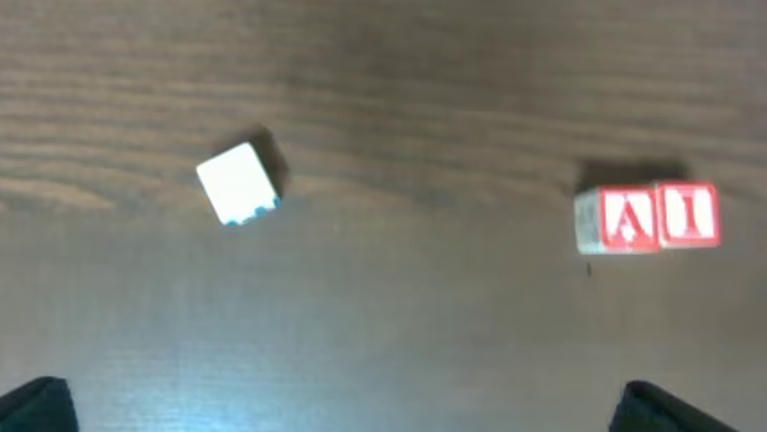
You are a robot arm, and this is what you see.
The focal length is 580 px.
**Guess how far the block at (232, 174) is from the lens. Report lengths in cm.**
28.6

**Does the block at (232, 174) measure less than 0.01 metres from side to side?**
no

